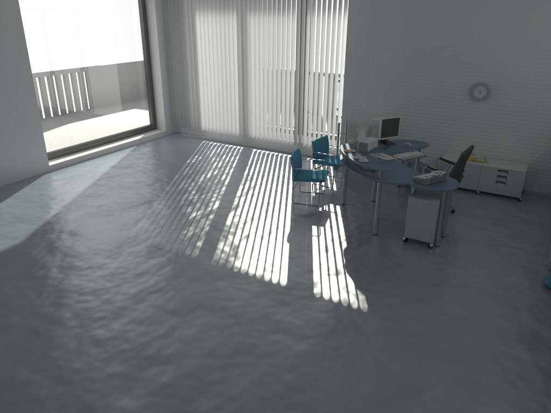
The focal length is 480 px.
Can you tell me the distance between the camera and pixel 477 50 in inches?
285

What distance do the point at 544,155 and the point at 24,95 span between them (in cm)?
825

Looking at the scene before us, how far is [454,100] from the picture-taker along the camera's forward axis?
7.65 metres

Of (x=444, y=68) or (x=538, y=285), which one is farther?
(x=444, y=68)

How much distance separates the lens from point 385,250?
5739 mm

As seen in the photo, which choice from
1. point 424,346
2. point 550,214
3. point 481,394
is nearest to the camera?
point 481,394

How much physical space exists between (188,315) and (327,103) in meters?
6.05

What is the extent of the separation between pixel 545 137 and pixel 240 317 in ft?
18.2

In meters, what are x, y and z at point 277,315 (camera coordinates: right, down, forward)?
(0.02, 1.04, 4.52)

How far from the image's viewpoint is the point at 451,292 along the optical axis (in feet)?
16.1

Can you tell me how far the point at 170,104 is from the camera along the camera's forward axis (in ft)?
35.2

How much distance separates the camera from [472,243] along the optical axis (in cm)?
592

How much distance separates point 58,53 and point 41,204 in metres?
3.08

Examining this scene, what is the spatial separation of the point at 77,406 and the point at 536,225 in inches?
233

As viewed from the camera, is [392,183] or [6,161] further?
[6,161]

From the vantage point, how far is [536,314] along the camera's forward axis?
15.0ft

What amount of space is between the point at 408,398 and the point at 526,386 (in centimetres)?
95

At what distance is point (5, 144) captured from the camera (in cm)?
763

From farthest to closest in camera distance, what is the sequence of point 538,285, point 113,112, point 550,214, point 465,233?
point 113,112 > point 550,214 > point 465,233 > point 538,285

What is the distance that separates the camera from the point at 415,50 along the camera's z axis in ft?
25.3

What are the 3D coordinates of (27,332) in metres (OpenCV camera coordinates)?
(-2.23, 1.13, 4.28)

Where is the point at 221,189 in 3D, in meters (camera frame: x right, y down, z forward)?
(-0.86, -0.27, 7.63)

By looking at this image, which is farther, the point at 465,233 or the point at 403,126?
the point at 403,126
